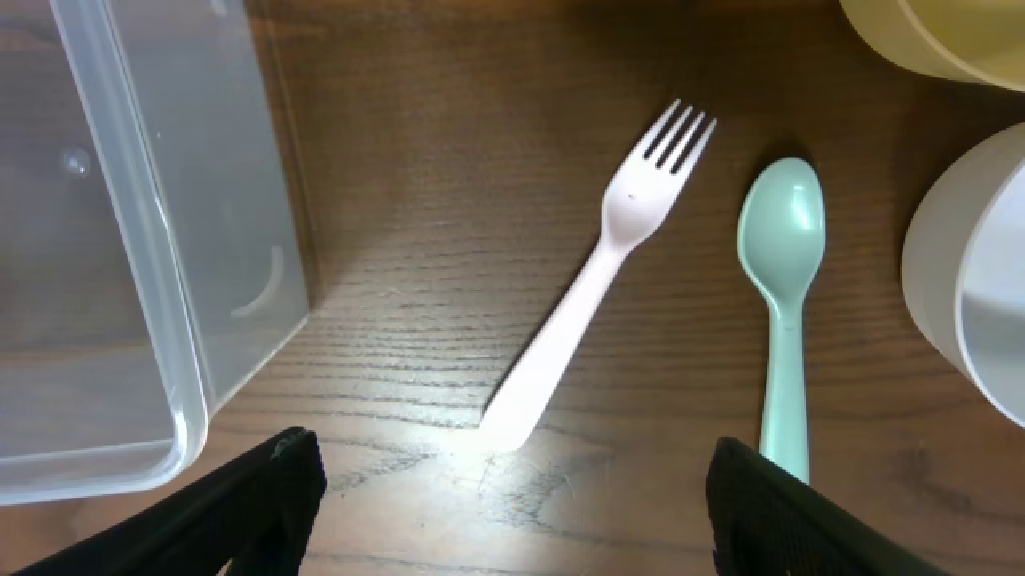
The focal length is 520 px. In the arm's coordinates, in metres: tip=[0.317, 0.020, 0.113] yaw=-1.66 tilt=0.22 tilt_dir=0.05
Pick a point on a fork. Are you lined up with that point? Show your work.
Fork: pixel (657, 168)
Where the gripper would land: (519, 305)
Gap right in the image ≈ 0.053 m
Gap up in the image ≈ 0.056 m
Image right, in the arm's axes = (cos(yaw), sin(yaw)) = (cos(-1.66), sin(-1.66)) = (-0.089, -0.996)
Image up, in the arm's axes = (-sin(yaw), cos(yaw)) = (0.996, -0.089)
Move = gap right × image right + gap up × image up = 0.053 × (-0.089, -0.996) + 0.056 × (0.996, -0.089) = (0.051, -0.058) m
New position = tip + move = (0.317, 0.020) + (0.051, -0.058) = (0.368, -0.038) m
Length of the move = √(0.051² + (-0.058)²) = 0.077 m
Lined up (within 0.02 m)? 0.077 ≥ 0.02, so no
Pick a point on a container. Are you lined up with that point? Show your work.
Container: pixel (154, 287)
Where the gripper would land: (519, 305)
Gap right in the image ≈ -0.081 m
Gap up in the image ≈ 0.029 m
Image right, in the arm's axes = (cos(yaw), sin(yaw)) = (cos(-1.66), sin(-1.66)) = (-0.089, -0.996)
Image up, in the arm's axes = (-sin(yaw), cos(yaw)) = (0.996, -0.089)
Move = gap right × image right + gap up × image up = -0.081 × (-0.089, -0.996) + 0.029 × (0.996, -0.089) = (0.036, 0.078) m
New position = tip + move = (0.317, 0.020) + (0.036, 0.078) = (0.353, 0.098) m
Length of the move = √(0.036² + 0.078²) = 0.086 m
Lined up (within 0.02 m)? 0.086 ≥ 0.02, so no
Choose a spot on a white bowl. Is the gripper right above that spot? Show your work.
White bowl: pixel (963, 261)
Where the gripper would land: (519, 305)
Gap right in the image ≈ 0.141 m
Gap up in the image ≈ 0.028 m
Image right, in the arm's axes = (cos(yaw), sin(yaw)) = (cos(-1.66), sin(-1.66)) = (-0.089, -0.996)
Image up, in the arm's axes = (-sin(yaw), cos(yaw)) = (0.996, -0.089)
Move = gap right × image right + gap up × image up = 0.141 × (-0.089, -0.996) + 0.028 × (0.996, -0.089) = (0.015, -0.143) m
New position = tip + move = (0.317, 0.020) + (0.015, -0.143) = (0.332, -0.123) m
Length of the move = √(0.015² + (-0.143)²) = 0.144 m
Lined up (within 0.02 m)? 0.144 ≥ 0.02, so no
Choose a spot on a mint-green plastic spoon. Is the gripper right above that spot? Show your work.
Mint-green plastic spoon: pixel (780, 226)
Where the gripper would land: (519, 305)
Gap right in the image ≈ 0.099 m
Gap up in the image ≈ 0.035 m
Image right, in the arm's axes = (cos(yaw), sin(yaw)) = (cos(-1.66), sin(-1.66)) = (-0.089, -0.996)
Image up, in the arm's axes = (-sin(yaw), cos(yaw)) = (0.996, -0.089)
Move = gap right × image right + gap up × image up = 0.099 × (-0.089, -0.996) + 0.035 × (0.996, -0.089) = (0.026, -0.102) m
New position = tip + move = (0.317, 0.020) + (0.026, -0.102) = (0.343, -0.082) m
Length of the move = √(0.026² + (-0.102)²) = 0.105 m
Lined up (within 0.02 m)? 0.105 ≥ 0.02, so no
